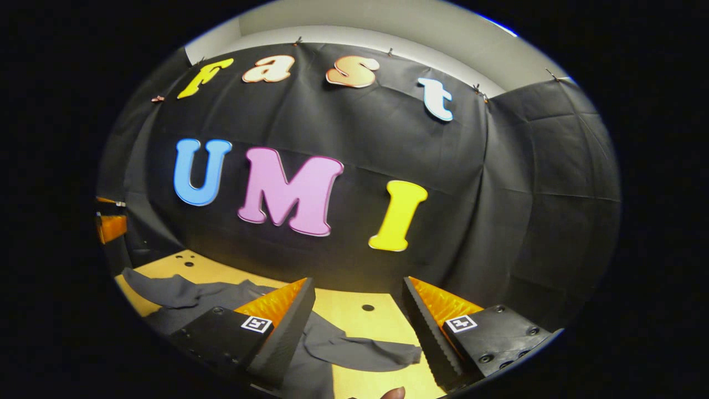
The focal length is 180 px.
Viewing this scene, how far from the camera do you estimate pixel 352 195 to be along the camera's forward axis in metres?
0.619

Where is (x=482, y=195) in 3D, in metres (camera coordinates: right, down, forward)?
(0.583, -0.043, 0.667)

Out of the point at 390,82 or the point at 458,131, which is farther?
the point at 458,131

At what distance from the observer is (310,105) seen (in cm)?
55.8

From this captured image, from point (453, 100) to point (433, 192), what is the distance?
0.572 m

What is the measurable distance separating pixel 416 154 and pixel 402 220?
0.954ft

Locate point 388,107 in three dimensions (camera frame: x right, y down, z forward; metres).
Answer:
(0.132, -0.432, 0.600)

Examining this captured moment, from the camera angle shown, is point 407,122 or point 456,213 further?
point 456,213

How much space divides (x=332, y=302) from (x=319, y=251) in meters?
0.248

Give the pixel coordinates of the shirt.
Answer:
(183,296)

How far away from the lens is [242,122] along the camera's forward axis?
1.704 ft

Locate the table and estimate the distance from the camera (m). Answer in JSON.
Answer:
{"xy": [355, 316], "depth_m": 0.530}

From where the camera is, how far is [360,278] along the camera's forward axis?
0.708 m

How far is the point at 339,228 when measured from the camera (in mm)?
636

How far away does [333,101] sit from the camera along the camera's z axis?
57.0 centimetres

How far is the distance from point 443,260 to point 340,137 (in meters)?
0.746

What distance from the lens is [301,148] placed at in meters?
0.571

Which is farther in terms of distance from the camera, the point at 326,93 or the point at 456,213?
the point at 456,213

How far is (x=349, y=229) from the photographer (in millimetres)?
642
